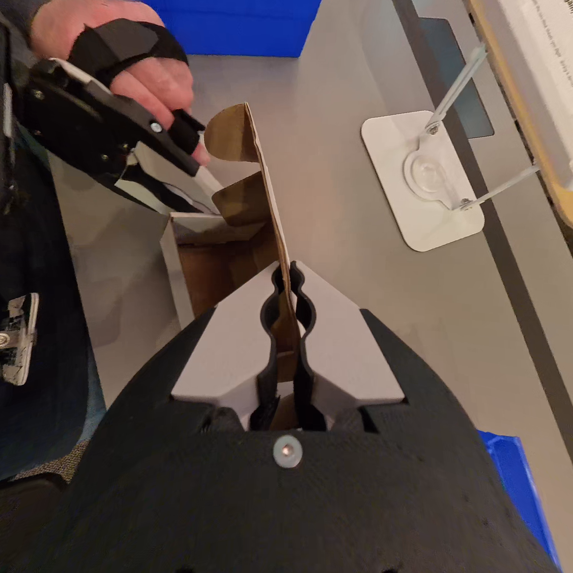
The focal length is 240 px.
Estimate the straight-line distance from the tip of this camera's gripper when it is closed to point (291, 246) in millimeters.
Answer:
170

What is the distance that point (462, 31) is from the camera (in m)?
0.48

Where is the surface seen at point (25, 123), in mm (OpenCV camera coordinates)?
(-177, -110, 162)

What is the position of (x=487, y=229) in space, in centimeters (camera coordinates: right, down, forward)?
(34.0, -9.6, 40.7)

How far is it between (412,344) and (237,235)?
27.8 centimetres

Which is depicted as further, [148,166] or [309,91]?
[309,91]

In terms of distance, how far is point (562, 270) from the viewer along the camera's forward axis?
43.3cm

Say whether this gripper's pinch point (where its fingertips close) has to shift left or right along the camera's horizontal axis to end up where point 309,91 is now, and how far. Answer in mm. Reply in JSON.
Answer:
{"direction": "right", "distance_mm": 34}

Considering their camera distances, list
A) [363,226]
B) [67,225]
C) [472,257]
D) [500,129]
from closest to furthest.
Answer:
[67,225], [363,226], [472,257], [500,129]

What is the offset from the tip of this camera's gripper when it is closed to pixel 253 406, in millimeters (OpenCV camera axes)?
(-11, 52, -79)

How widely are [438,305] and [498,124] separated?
1.293 feet

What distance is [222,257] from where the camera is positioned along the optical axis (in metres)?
0.27

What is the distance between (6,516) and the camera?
163 millimetres

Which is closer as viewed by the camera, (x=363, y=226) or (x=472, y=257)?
(x=363, y=226)

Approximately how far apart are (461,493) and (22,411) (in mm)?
353

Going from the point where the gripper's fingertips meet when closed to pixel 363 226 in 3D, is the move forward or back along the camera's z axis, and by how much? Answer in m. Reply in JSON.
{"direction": "forward", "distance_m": 0.198}

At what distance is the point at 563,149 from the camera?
8.13 inches

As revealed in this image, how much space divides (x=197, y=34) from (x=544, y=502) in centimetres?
79.2

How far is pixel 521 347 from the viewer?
0.38 metres

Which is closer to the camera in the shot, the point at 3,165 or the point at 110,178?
the point at 3,165

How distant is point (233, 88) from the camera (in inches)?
13.26

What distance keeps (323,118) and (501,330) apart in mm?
429

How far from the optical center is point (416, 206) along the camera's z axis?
14.76 inches

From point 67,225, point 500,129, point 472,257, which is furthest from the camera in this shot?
point 500,129

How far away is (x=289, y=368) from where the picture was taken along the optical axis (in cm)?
14.7

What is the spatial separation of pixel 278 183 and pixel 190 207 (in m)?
0.14

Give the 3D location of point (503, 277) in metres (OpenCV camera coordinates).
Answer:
(0.358, -0.014, 0.397)
